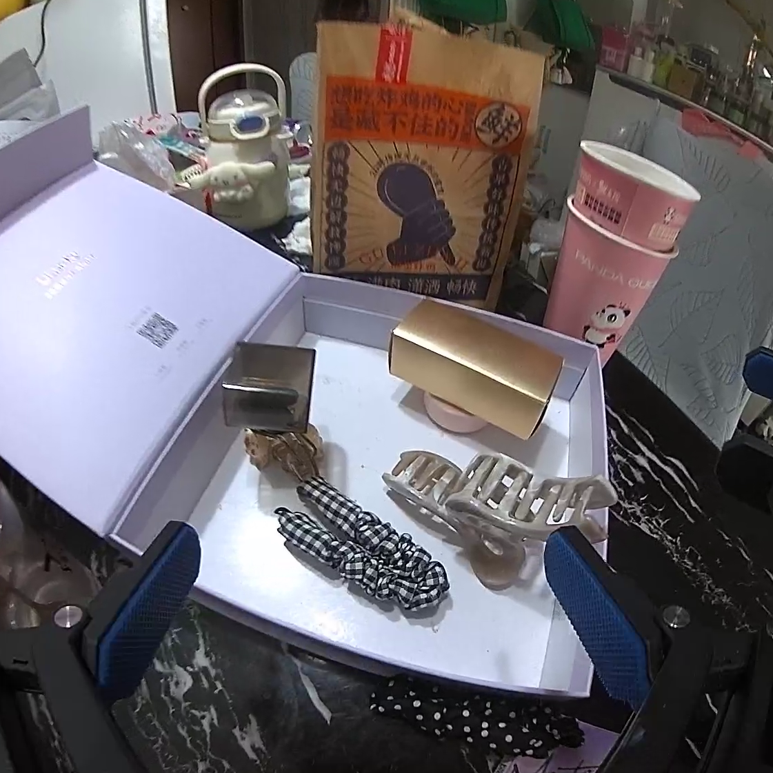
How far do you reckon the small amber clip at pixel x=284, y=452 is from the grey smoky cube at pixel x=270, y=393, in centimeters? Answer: 5.6 centimeters.
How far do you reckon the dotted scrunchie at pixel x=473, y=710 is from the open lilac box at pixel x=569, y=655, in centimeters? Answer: 5.2 centimeters.
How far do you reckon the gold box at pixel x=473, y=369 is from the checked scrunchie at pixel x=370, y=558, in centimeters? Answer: 11.7 centimeters.
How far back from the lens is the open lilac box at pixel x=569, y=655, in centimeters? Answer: 15.7 centimeters.
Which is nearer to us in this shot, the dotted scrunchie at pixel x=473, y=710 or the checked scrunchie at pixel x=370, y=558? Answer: The dotted scrunchie.
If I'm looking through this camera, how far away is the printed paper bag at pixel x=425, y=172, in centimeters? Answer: 25.7 centimeters.
